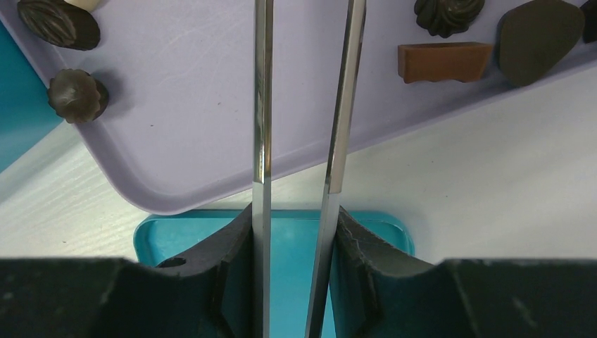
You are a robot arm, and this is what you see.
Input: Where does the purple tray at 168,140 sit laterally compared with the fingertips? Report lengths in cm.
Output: 7.7 centimetres left.
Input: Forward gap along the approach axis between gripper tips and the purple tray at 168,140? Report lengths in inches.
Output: 1.9 inches.
